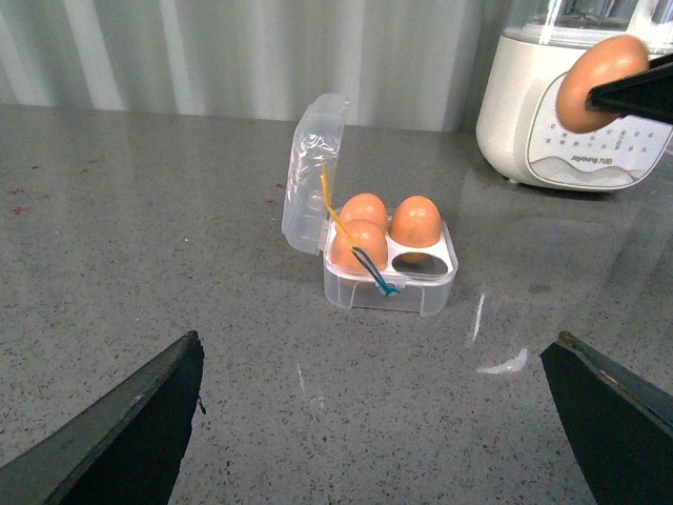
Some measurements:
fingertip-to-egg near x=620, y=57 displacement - 0.140 m to the right / 0.052 m up / 0.163 m forward
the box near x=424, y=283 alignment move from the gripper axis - 0.054 m to the right / 0.095 m down
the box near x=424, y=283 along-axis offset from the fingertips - 0.172 m
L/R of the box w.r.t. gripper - Right
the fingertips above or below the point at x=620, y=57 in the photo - Below
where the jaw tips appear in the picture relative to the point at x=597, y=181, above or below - Below
